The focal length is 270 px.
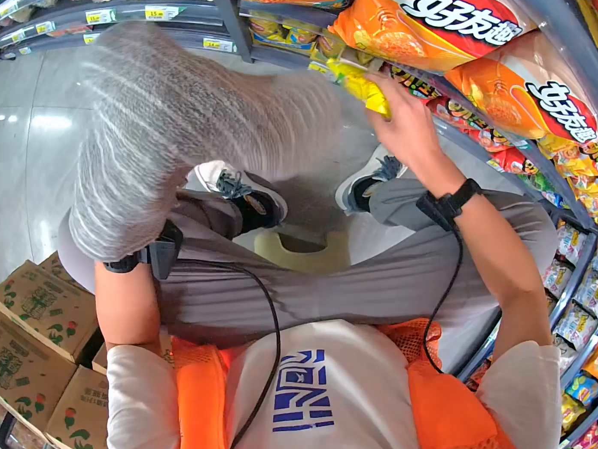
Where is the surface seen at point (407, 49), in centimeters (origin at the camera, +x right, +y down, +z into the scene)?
(11.7, -19.2, 22.5)

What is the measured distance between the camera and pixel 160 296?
33.2 cm

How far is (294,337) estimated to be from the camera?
32.4cm

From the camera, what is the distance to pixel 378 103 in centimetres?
33.4

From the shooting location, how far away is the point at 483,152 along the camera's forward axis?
25.55 inches

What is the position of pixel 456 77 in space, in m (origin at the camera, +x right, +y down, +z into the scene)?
(0.220, -0.210, 0.281)

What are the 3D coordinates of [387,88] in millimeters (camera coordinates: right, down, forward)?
(122, -191, 318)

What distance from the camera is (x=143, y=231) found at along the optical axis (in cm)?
16.3

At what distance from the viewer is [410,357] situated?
1.295ft

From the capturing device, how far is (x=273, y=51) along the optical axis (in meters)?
0.556

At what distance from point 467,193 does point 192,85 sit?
0.350 metres

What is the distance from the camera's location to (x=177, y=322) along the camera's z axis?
1.105 feet

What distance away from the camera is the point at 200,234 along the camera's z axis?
1.338 ft
